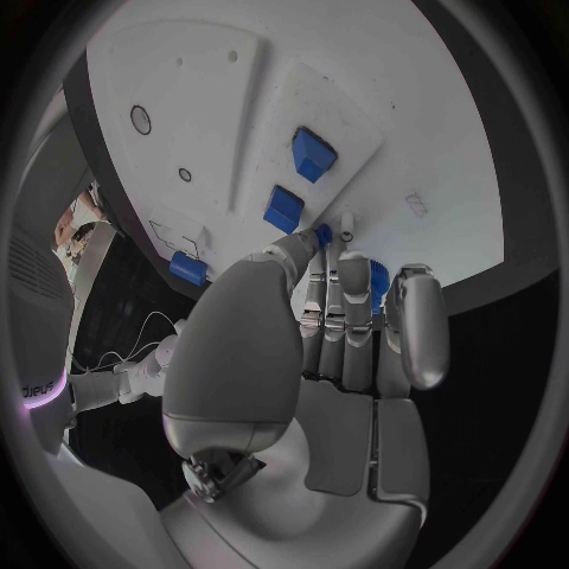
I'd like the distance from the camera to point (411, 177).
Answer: Roughly 6.9 cm.
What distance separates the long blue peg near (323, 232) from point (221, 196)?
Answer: Just about 8.3 cm.
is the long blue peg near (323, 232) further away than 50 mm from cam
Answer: Yep.
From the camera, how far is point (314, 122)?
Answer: Roughly 6.0 cm.
